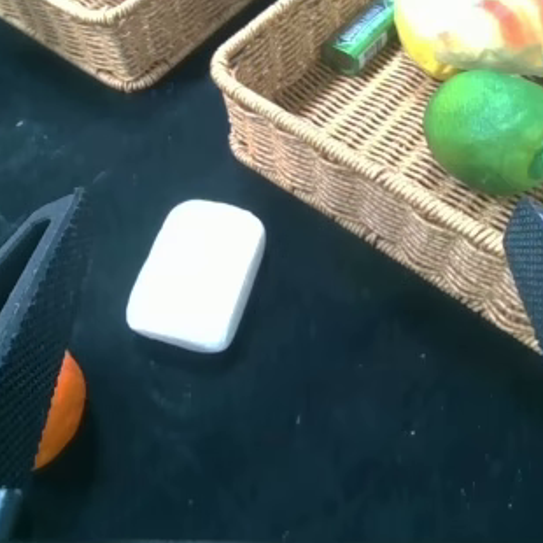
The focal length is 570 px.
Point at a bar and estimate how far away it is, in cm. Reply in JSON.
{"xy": [200, 272], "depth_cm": 31.7}
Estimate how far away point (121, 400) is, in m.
0.30
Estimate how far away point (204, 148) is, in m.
0.39
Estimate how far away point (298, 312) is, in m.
0.32
